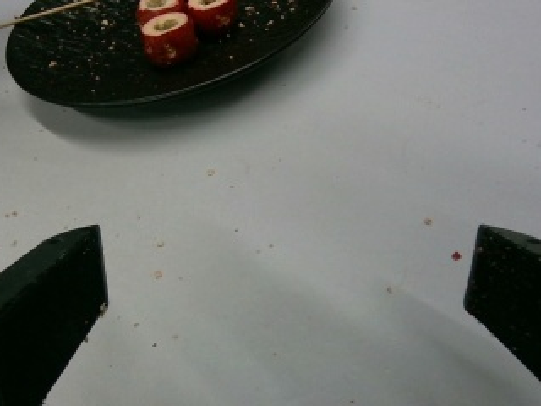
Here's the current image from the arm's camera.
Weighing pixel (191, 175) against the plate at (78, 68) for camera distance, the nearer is pixel (191, 175).
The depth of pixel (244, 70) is 17 cm.
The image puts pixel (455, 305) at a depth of 12 cm.
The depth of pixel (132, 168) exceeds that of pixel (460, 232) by 4 cm.
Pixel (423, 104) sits 17 cm from the camera.
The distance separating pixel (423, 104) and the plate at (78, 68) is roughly 19 cm.
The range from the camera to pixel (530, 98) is 17 cm.
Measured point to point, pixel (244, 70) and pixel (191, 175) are 5 cm apart.
